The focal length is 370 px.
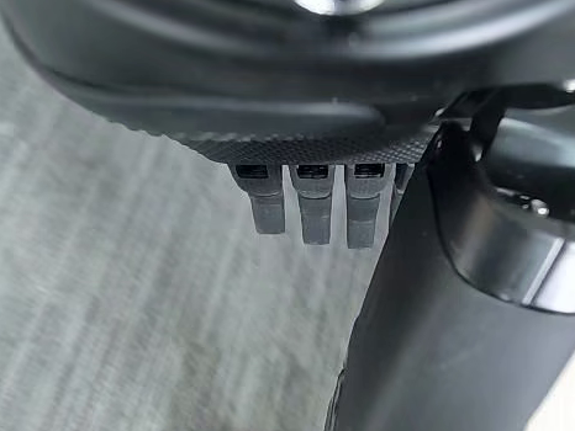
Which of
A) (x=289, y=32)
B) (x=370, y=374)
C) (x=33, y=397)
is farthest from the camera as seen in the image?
(x=33, y=397)

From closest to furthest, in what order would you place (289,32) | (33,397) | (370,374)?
(289,32) < (370,374) < (33,397)

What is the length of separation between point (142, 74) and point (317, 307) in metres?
0.569

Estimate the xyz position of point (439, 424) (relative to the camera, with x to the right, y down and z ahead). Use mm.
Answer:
(28, 39, 66)

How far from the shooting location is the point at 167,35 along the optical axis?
0.052 m

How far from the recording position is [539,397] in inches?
2.31

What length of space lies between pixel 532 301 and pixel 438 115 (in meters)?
0.033

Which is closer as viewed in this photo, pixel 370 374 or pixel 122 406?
pixel 370 374

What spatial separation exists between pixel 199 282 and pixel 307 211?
1.568 ft

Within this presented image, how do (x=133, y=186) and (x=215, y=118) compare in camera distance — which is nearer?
(x=215, y=118)

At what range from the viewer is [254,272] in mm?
604

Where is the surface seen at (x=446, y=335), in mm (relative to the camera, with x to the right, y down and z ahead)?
(26, 20, 58)

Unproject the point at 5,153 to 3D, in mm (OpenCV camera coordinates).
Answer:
(-406, -90, 619)

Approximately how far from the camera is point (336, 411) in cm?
9.2

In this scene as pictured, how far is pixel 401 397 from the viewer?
68 millimetres

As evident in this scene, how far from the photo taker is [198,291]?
23.19 inches

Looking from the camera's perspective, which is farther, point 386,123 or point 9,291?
point 9,291

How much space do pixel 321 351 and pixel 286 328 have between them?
0.215 ft

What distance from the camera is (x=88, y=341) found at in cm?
55.8

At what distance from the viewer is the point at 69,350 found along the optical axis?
554mm

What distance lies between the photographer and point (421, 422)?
6.7 centimetres
